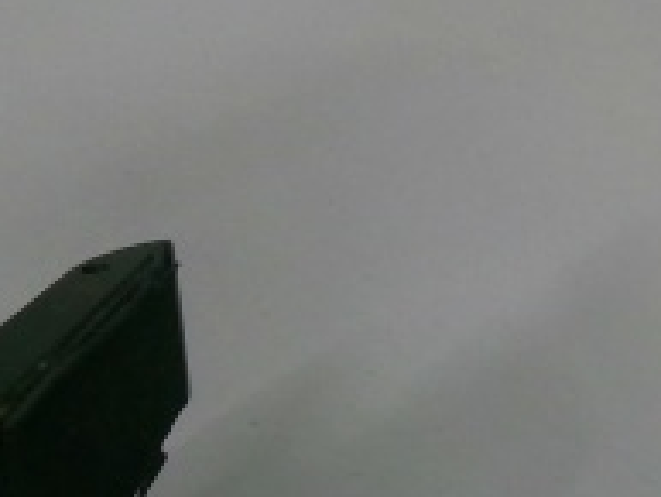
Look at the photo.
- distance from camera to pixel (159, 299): 4 in
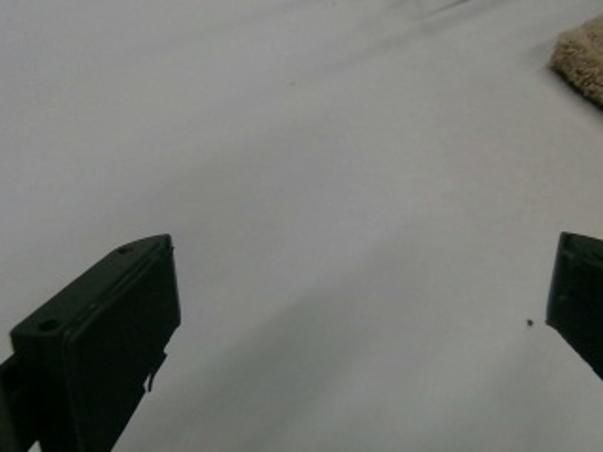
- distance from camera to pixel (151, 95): 8 in
